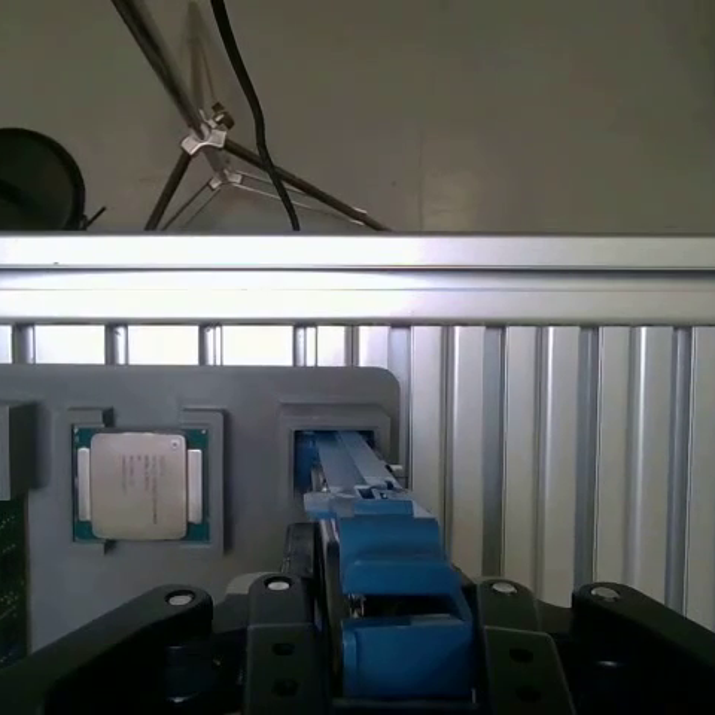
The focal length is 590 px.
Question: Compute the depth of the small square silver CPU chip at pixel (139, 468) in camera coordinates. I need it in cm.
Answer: 23.3 cm

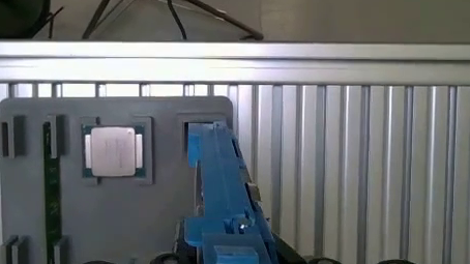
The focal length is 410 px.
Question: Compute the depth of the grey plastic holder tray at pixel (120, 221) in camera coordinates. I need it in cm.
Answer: 36.4 cm

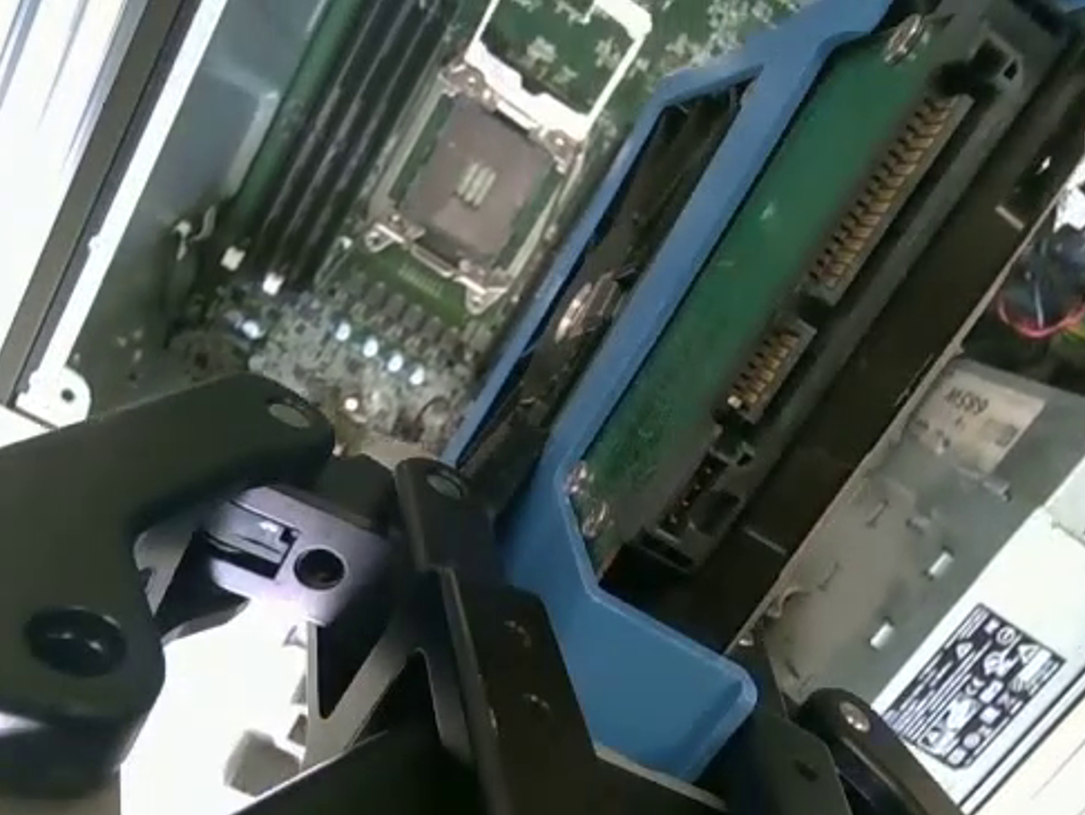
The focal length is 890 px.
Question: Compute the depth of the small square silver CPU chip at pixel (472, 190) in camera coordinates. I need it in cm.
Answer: 42.5 cm

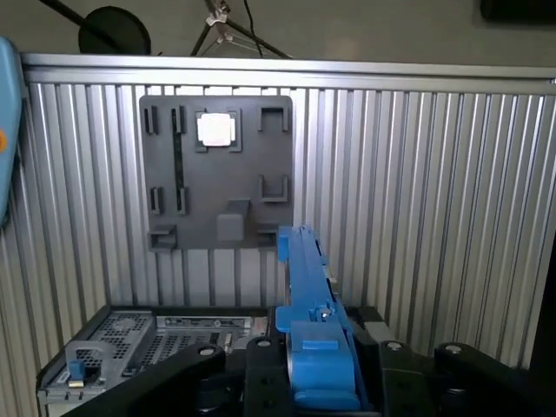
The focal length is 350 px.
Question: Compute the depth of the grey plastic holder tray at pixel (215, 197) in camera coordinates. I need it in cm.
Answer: 49.0 cm

